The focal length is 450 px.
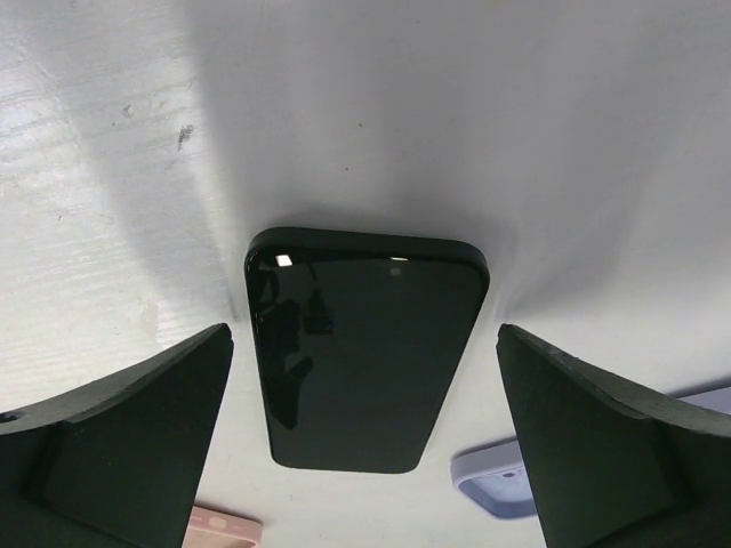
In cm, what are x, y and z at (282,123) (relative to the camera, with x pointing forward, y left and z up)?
(10.6, 2.0, 3.7)

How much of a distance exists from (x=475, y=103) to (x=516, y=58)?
0.01 m

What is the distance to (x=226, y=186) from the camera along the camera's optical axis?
0.386 feet

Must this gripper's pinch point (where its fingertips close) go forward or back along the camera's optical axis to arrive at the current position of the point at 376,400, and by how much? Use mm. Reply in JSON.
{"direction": "forward", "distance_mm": 26}

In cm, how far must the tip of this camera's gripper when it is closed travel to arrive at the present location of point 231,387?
6.8

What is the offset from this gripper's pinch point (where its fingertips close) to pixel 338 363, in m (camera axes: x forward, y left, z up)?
(0.010, 0.009, -0.012)

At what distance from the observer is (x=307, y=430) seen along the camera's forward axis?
19.2cm

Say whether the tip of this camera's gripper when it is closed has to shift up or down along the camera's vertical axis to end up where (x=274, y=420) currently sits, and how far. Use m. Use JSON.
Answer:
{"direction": "down", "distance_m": 0.041}

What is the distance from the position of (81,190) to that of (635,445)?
5.45 inches

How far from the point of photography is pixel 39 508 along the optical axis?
64 millimetres

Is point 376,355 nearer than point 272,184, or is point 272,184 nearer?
point 272,184

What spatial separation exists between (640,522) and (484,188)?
0.08 meters

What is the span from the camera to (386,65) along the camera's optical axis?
3.81 inches

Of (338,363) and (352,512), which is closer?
(338,363)

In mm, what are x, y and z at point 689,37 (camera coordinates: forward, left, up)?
(93, -67, 51)

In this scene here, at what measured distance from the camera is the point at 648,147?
0.358 ft

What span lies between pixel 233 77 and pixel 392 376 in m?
0.11

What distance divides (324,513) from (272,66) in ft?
0.85

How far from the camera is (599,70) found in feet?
0.32

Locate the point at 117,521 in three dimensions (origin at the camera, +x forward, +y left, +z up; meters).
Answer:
(0.082, 0.046, -0.044)

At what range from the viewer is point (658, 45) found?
94 millimetres

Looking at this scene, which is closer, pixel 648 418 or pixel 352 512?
pixel 648 418

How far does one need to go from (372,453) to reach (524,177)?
146mm

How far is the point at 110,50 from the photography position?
95 millimetres

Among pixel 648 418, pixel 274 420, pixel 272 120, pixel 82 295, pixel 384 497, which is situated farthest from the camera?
pixel 384 497

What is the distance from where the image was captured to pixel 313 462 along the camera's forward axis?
21.4cm

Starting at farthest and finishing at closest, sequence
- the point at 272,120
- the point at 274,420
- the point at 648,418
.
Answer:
the point at 274,420, the point at 272,120, the point at 648,418
